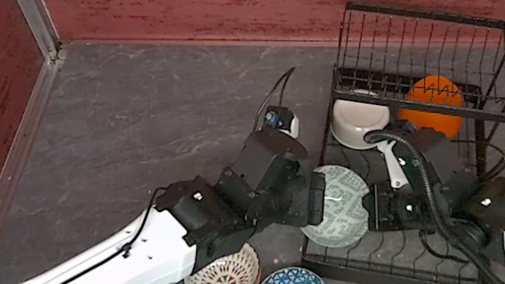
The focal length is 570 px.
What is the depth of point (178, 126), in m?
1.104
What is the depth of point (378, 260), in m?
0.925
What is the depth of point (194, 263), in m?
0.545
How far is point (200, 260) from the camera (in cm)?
55.8
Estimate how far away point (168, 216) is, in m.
0.544
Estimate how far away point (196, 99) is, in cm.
114.3
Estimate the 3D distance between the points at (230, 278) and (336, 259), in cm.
17.3
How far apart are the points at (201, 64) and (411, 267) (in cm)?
59.7
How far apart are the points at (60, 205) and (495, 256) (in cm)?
74.1
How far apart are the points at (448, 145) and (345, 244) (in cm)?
24.7
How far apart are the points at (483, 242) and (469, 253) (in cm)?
2.0
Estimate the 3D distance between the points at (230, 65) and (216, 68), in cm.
3.1
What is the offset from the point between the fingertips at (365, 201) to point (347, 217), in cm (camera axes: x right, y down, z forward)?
-2.4, 2.8, 1.8
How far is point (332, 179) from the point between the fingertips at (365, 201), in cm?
6.0
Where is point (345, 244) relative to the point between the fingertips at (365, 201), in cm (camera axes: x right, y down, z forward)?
-3.3, 5.4, -4.1
